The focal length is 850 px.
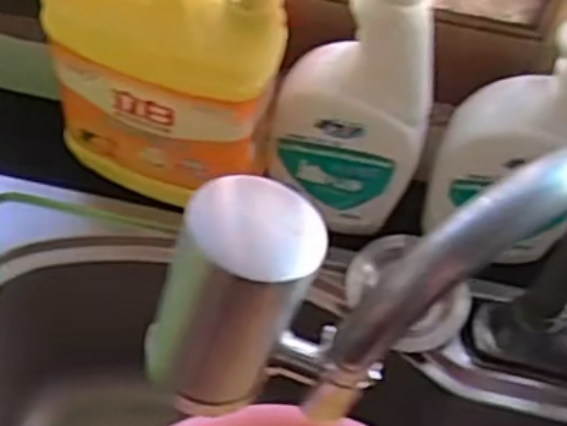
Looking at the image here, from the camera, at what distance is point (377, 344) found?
0.36 m

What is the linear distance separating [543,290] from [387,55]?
0.18 m

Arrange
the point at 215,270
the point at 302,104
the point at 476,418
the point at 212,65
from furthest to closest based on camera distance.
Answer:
the point at 476,418 → the point at 302,104 → the point at 212,65 → the point at 215,270

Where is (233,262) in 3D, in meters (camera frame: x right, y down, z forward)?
(-0.020, 0.019, 0.332)

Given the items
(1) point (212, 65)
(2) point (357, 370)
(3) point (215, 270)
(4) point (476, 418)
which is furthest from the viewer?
(4) point (476, 418)

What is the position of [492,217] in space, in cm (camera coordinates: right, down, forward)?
(8.2, 0.2, 34.3)

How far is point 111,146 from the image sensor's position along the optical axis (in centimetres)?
58.5

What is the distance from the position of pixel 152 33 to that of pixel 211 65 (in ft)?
0.13

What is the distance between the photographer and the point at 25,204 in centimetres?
61.5

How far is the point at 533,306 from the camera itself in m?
0.55

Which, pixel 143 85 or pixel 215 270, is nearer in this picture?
pixel 215 270

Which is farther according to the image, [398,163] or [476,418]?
[476,418]

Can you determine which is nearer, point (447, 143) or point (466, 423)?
point (447, 143)

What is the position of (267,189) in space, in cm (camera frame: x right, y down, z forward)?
(-0.7, -0.9, 34.5)

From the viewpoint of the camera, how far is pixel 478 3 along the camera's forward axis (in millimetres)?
554

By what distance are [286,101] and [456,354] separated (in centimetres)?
21.3

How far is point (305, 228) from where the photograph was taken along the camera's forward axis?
34.2cm

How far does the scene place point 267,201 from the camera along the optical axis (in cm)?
34.3

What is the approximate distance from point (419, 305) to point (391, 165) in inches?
8.54

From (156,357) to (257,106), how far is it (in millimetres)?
204

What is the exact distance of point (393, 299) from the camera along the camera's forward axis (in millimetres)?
357

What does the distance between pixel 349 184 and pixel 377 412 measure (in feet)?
0.96

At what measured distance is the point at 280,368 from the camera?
38.4 cm
